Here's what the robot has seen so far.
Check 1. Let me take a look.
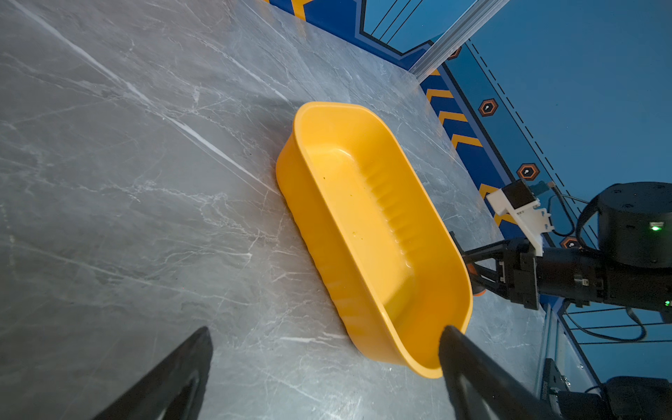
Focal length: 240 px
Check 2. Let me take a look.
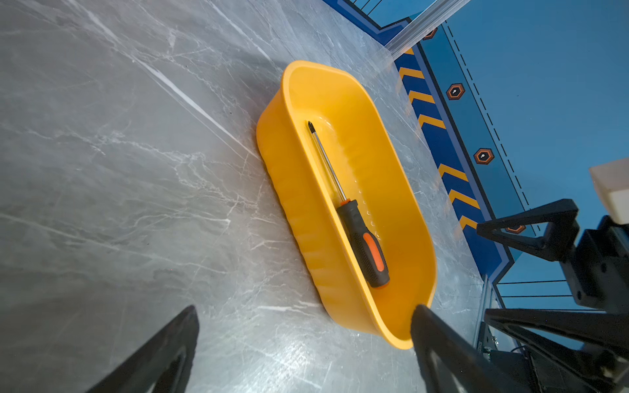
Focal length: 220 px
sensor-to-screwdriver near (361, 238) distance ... 9.7 in.
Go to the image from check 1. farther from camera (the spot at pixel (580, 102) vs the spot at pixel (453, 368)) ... The spot at pixel (580, 102).
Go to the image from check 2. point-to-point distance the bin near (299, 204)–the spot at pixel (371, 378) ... 7.4 in.
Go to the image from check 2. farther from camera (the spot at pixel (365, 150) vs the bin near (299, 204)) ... The spot at pixel (365, 150).
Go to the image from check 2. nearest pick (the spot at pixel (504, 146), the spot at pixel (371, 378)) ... The spot at pixel (371, 378).
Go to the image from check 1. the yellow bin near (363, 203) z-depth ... 12.4 in.
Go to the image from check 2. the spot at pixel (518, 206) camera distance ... 23.9 in.
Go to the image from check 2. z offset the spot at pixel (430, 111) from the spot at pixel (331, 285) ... 20.5 in.
